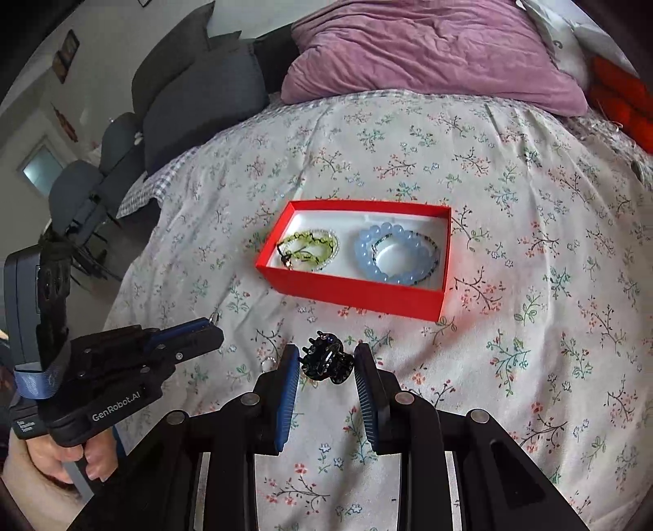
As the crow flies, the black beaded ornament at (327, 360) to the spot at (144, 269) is 0.530m.
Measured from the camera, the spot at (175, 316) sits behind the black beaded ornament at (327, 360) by 0.202m.
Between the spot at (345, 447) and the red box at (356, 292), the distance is 0.136m.
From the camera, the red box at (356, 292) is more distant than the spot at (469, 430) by 0.157m.
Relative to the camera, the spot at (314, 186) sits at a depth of 0.354m.
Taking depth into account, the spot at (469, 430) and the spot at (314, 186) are 0.359m apart.
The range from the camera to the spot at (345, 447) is 0.184m.
